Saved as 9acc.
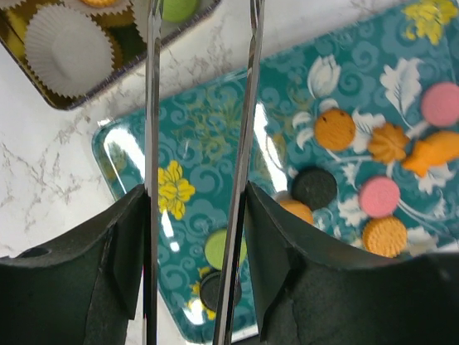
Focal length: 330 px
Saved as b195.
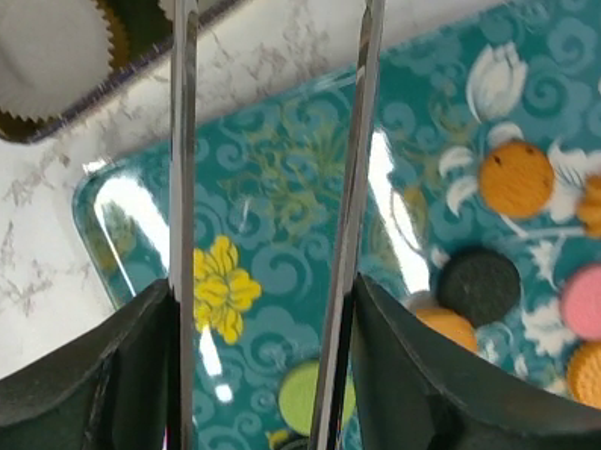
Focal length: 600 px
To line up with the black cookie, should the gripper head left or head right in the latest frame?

right

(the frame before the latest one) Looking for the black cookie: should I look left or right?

right

